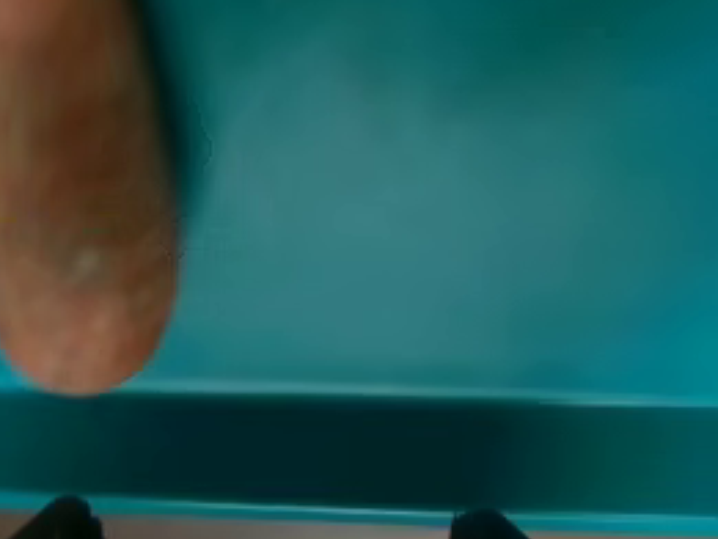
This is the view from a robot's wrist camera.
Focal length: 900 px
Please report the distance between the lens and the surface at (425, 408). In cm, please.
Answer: 15.6 cm
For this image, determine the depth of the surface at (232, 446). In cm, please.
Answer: 15.6 cm
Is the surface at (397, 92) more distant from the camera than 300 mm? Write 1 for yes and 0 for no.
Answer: 0
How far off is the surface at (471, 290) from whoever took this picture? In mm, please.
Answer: 142 mm
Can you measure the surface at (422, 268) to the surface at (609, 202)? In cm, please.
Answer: 2.9 cm
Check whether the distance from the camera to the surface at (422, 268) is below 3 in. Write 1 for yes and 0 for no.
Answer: 0
